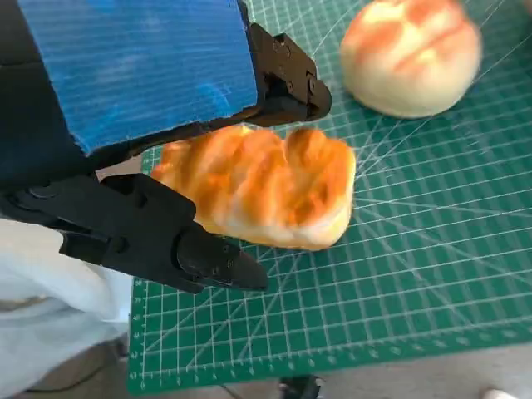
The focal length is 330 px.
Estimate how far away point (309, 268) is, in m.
0.173
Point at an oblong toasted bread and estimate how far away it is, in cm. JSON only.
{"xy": [266, 187], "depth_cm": 13.7}
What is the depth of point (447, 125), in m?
0.191
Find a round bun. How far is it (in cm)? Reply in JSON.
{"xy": [411, 54], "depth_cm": 16.9}
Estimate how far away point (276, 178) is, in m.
0.138
